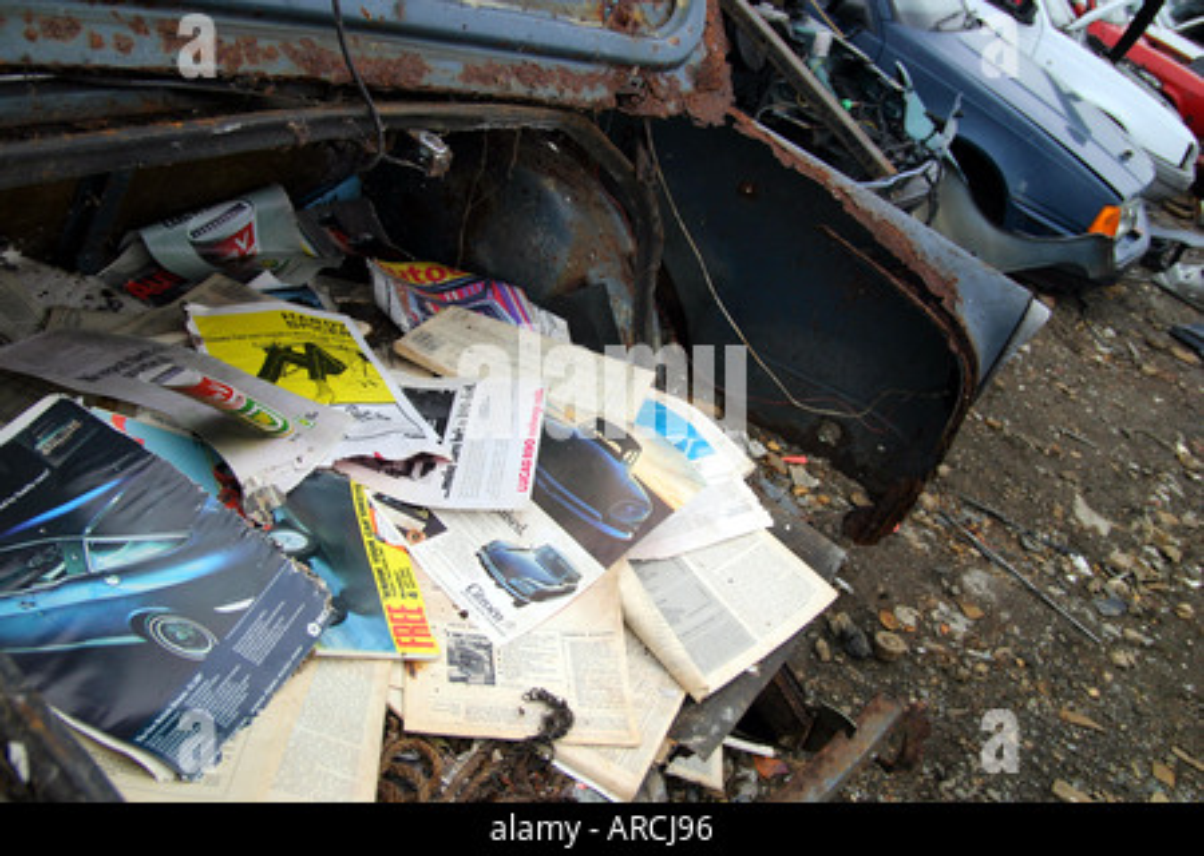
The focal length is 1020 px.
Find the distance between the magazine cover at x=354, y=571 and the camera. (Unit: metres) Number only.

0.95

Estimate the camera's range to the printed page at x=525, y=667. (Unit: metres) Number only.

0.95

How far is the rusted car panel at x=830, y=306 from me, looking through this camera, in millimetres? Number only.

1345

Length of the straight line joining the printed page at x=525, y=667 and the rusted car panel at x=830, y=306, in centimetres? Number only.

66

